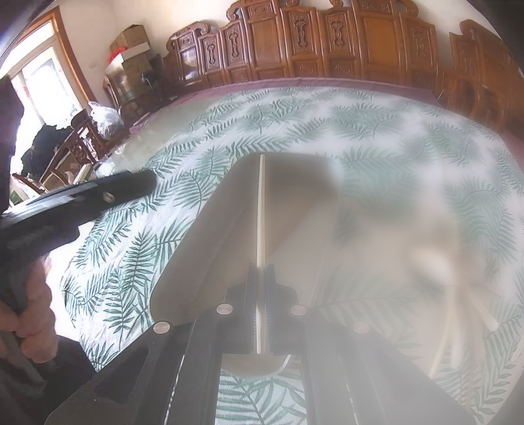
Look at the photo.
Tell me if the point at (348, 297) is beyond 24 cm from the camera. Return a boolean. false
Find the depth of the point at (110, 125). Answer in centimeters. Looks like 125.6 cm.
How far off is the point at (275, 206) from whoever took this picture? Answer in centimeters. It's about 24.0 cm away.
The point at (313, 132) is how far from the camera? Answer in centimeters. Roughly 33.0 cm from the viewpoint.
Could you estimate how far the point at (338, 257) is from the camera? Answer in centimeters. That's 18.5 cm.
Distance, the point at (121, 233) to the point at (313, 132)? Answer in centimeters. Around 38.6 cm.
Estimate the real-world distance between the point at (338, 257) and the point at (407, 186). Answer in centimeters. approx 14.5 cm
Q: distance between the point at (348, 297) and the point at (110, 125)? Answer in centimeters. roughly 198.7 cm
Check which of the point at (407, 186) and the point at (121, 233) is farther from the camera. I think the point at (121, 233).
